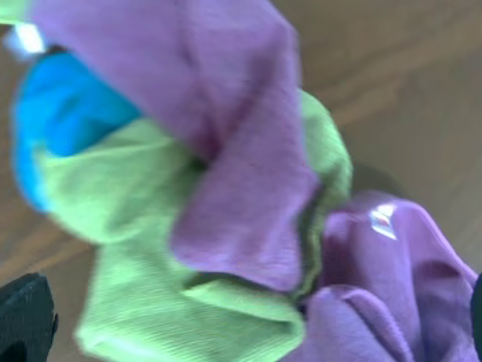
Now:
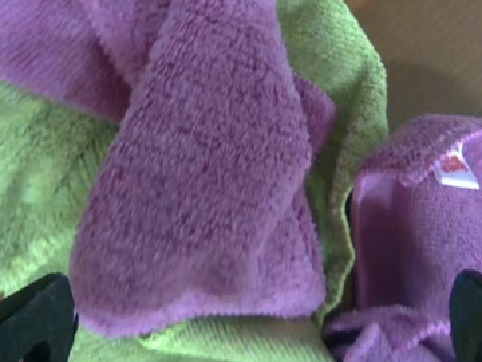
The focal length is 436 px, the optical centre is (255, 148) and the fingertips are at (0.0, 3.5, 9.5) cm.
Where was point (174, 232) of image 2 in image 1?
[238, 212]
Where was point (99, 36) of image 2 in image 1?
[211, 114]
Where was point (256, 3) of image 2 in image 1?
[293, 112]
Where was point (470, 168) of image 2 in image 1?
[392, 228]
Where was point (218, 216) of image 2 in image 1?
[260, 209]
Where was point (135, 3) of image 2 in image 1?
[235, 101]
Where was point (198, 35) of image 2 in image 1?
[265, 121]
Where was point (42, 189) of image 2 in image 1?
[153, 188]
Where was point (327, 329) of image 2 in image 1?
[297, 303]
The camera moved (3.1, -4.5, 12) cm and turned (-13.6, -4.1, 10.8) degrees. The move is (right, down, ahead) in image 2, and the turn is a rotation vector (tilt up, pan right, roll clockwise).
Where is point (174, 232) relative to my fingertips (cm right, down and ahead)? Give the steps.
Same point in image 1: (238, 212)
Lens distortion: small
Corrected for the turn = (238, 212) rotated by (13.6, 4.1, -10.8) degrees = (272, 108)
Parallax in y = 108 - 232 = -124 px
Pixels from centre = 108 - 148 = -40 px
Depth = (focal length * move down - pixels from centre * move ahead) / parallax = (436 * (-4.5) - (-40) * 12) / (-124) = (-1962 - (-480)) / (-124) = -1482 / (-124) = 12.0 cm
Right of the camera = (x - centre x) * depth / focal length = (174 - 255) * 12.0 / 436 = -2.2 cm
Down from the camera = (y - centre y) * depth / focal length = (232 - 148) * 12.0 / 436 = 2.3 cm
Offset = (right, down, depth) - fingertips = (-2.2, 2.3, 12.0) - (0.0, 3.5, 9.5) = (-2.2, -1.2, 2.5) cm
Between the fingers? no
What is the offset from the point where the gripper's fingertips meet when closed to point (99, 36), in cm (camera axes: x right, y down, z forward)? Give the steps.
Same point in image 1: (211, 114)
Lens distortion: small
Corrected for the turn = (211, 114) rotated by (13.6, 4.1, -10.8) degrees = (225, 13)
Parallax in x = 225 - 99 = 126 px
Pixels from centre = 225 - 255 = -30 px
Depth = (focal length * move right - pixels from centre * move ahead) / parallax = (436 * 3.1 - (-30) * 12) / 126 = (1351.6 - (-360)) / 126 = 1711.6 / 126 = 13.6 cm
Right of the camera = (x - centre x) * depth / focal length = (99 - 255) * 13.6 / 436 = -4.9 cm
Down from the camera = (y - centre y) * depth / focal length = (36 - 148) * 13.6 / 436 = -3.5 cm
Offset = (right, down, depth) - fingertips = (-4.9, -3.5, 13.6) - (0.0, 3.5, 9.5) = (-4.9, -7.0, 4.1) cm
Between the fingers? no
